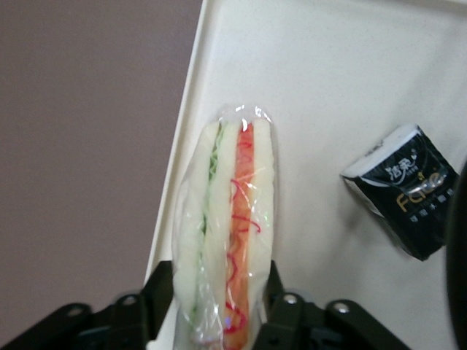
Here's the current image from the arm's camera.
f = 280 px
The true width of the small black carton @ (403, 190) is 0.066m.
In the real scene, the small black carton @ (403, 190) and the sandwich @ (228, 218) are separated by 0.109m, point to point.
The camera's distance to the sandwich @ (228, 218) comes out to 0.141m.
